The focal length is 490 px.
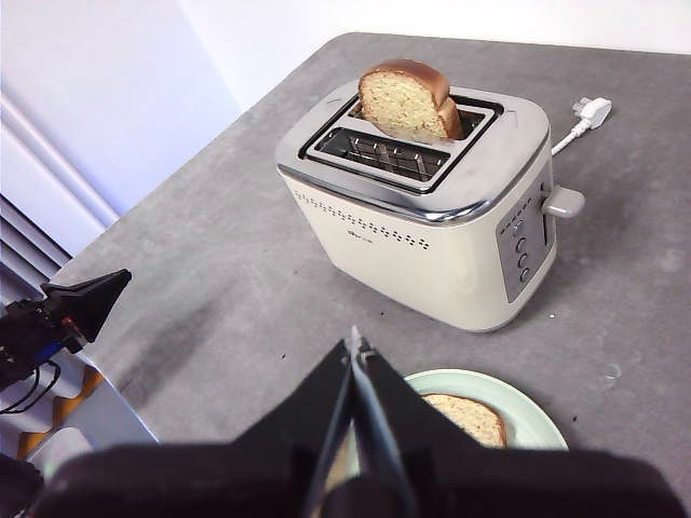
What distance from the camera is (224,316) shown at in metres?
0.618

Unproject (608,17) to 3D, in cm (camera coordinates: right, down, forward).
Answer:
(35.4, -33.4, 68.0)

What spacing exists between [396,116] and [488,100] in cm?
8.4

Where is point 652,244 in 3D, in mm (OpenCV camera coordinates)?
(299, -13, 491)

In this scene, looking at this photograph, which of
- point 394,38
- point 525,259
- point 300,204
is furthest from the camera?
point 394,38

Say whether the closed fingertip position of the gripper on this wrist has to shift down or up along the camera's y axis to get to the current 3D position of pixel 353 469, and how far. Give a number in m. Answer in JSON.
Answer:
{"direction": "down", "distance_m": 0.072}

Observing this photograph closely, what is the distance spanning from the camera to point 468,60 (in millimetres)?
810

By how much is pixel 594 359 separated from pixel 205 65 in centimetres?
131.5

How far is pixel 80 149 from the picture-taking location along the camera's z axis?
49.01 inches

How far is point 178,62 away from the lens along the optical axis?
4.391ft

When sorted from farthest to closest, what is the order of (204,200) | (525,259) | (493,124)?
(204,200) → (525,259) → (493,124)

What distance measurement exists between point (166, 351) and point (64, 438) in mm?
156

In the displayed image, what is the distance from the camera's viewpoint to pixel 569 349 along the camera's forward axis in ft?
1.476

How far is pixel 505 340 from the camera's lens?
47.5 cm

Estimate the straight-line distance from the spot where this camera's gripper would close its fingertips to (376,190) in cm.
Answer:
27.6

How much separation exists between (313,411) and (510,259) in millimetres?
349

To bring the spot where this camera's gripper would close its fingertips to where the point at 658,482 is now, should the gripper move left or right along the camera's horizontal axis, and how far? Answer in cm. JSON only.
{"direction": "right", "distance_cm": 3.4}

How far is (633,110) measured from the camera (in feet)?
2.026

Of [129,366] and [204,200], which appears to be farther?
[204,200]

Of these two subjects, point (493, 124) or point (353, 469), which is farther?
point (493, 124)

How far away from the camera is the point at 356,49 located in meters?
0.972

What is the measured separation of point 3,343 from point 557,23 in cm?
81.9

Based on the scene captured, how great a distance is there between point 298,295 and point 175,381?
17.5 cm

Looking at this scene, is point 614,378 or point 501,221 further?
point 614,378

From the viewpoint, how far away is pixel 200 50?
4.485ft

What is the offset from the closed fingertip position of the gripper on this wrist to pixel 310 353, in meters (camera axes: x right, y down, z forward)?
(-0.048, 0.081, 0.405)

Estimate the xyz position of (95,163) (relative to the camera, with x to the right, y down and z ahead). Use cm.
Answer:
(-67.7, -24.7, 128.2)
